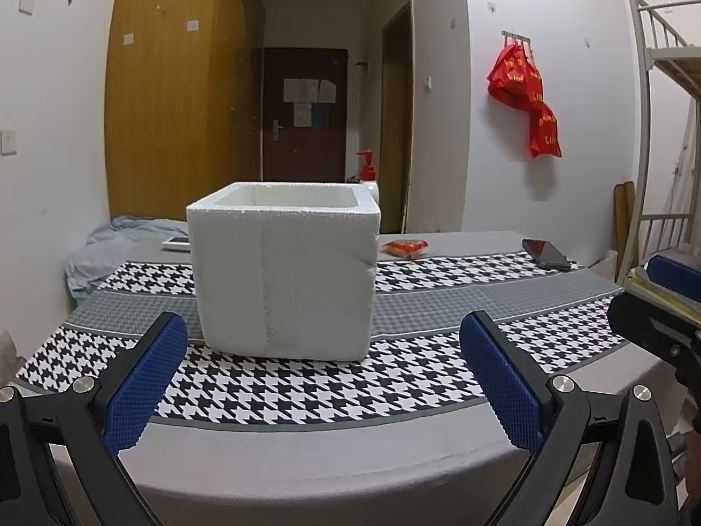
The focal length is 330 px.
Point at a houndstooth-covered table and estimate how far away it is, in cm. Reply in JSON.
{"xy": [320, 390], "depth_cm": 28.3}
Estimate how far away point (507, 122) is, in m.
1.47
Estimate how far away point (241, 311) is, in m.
0.31
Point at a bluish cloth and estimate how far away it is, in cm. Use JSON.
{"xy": [105, 251], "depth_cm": 121.4}
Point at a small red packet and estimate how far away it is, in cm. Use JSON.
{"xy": [405, 246], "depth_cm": 62.2}
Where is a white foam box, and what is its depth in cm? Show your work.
Location: (285, 269)
Endpoints: (192, 268), (375, 273)
Apparent size = √((375 - 192)² + (273 - 268)²) = 183 px
Physical size ≈ 17.5 cm
Distance = focal length · physical size / apparent size = 330 · 17.5 / 183 = 31.6 cm
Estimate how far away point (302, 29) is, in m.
3.67
